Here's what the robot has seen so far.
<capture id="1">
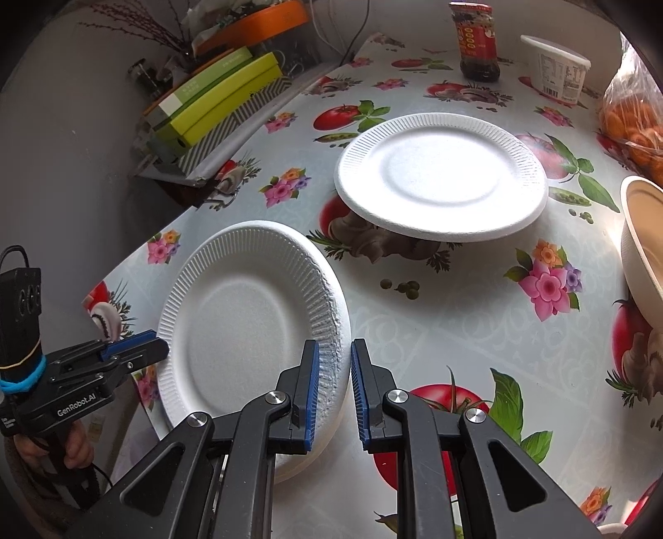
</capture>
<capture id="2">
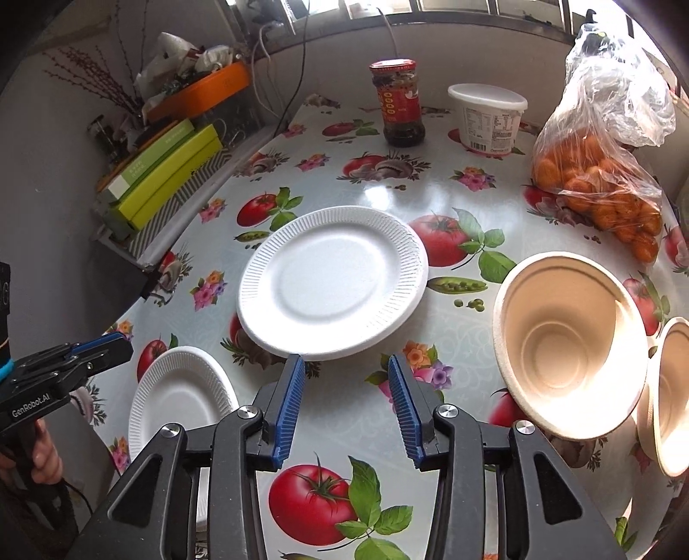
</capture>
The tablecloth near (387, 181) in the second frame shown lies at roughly 31.2 cm from the camera.
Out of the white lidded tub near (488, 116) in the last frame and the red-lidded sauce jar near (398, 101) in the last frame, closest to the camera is the white lidded tub.
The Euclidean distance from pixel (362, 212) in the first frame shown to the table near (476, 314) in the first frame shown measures 9.6 cm.
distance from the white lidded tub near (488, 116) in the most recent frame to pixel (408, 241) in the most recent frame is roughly 22.5 cm
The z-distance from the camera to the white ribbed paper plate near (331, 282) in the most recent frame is 24.0 cm.
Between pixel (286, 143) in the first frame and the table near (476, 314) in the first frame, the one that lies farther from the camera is pixel (286, 143) in the first frame.
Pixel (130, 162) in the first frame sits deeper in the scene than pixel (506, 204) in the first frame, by 56.4 cm.
